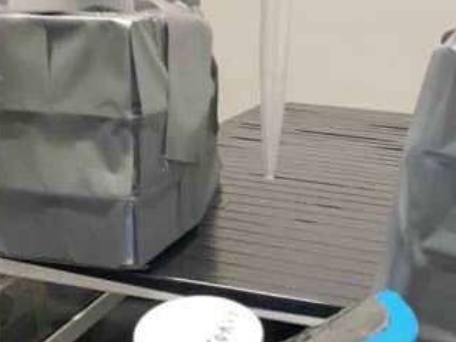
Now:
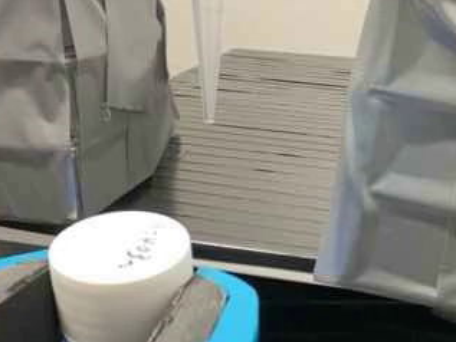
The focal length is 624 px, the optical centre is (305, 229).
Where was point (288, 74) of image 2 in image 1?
[322, 125]
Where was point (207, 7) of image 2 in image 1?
[273, 73]
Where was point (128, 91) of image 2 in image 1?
[184, 144]
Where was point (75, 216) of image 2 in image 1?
[131, 262]
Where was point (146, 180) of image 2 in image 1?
[193, 227]
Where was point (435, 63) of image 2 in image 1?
out of view
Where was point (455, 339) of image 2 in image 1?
out of view
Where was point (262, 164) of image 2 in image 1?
[303, 214]
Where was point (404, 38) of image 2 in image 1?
out of view
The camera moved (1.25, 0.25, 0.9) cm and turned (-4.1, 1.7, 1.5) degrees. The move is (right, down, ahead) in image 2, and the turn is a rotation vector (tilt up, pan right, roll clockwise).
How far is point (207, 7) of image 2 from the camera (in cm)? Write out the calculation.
In image 1: (273, 73)
Lens distortion: small
Corrected for the turn = (273, 73) rotated by (4.1, -1.7, -1.5) degrees = (249, 25)
Disparity in x = 249 − 207 = 42 px
Pixels from centre = 249 − 305 = -56 px
Depth = (focal length × move right − pixels from centre × move ahead) / disparity = (624 × 1.25 − (-56) × 0.9) / 42 = (780 − (-50.4)) / 42 = 830.4 / 42 = 19.8 cm
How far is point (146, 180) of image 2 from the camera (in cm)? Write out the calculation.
In image 1: (193, 227)
Lens distortion: small
Corrected for the turn = (193, 227) rotated by (4.1, -1.7, -1.5) degrees = (173, 185)
Disparity in x = 173 − 146 = 27 px
Pixels from centre = 173 − 305 = -132 px
Depth = (focal length × move right − pixels from centre × move ahead) / disparity = (624 × 1.25 − (-132) × 0.9) / 27 = (780 − (-118.8)) / 27 = 898.8 / 27 = 33.3 cm
